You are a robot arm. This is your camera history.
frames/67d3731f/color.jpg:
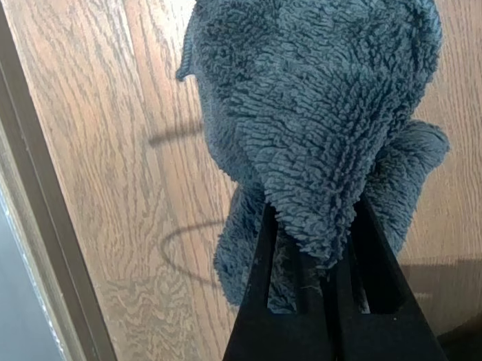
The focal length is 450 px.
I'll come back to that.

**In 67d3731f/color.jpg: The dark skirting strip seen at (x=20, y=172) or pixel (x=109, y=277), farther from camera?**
Pixel (x=109, y=277).

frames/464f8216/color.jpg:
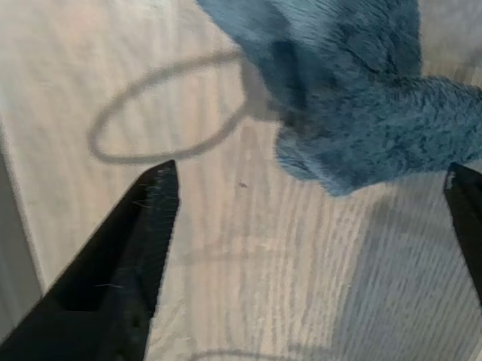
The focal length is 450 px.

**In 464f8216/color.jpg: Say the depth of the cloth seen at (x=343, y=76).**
Roughly 180 mm.

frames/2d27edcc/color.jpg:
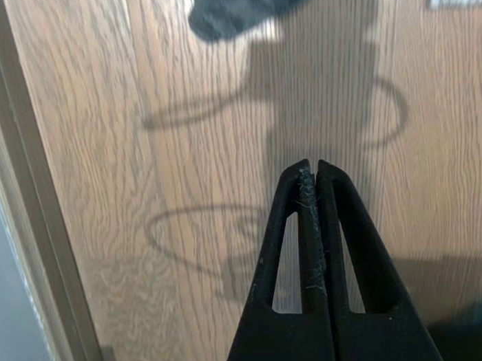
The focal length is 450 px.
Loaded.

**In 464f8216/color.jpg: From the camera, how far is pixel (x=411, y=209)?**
Roughly 269 mm.

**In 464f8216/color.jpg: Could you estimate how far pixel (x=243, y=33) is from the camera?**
Roughly 200 mm.

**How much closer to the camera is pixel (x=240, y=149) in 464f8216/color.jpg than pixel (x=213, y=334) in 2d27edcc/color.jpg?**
328 mm.

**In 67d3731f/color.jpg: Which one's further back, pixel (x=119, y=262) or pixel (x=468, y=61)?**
Pixel (x=119, y=262).

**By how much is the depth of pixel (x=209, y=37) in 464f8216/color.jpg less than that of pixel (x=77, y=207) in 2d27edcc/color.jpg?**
294 mm.

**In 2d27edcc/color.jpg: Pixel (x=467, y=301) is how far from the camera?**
Roughly 548 mm.

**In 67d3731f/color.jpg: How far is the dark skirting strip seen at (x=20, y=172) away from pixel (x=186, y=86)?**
Roughly 184 mm.

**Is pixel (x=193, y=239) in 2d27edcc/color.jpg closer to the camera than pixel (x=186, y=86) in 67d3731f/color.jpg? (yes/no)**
No.

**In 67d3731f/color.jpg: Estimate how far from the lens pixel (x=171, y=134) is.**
Roughly 489 mm.

